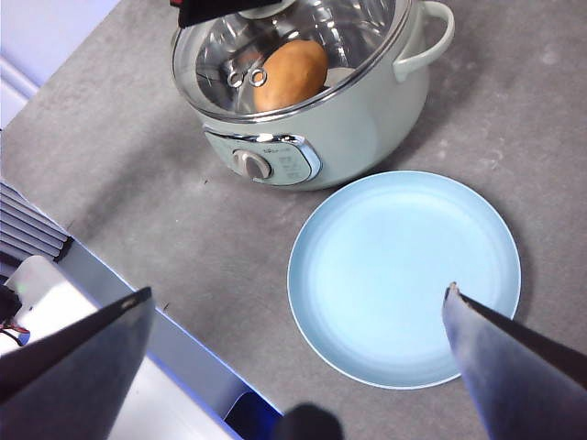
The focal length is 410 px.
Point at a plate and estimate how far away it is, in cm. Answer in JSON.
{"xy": [378, 254], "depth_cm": 39.7}
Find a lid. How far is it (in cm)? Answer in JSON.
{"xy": [221, 54], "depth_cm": 46.2}
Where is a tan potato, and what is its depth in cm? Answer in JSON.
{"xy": [296, 69], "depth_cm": 40.5}
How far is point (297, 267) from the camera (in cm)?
40.7
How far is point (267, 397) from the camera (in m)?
0.377
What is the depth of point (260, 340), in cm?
40.3
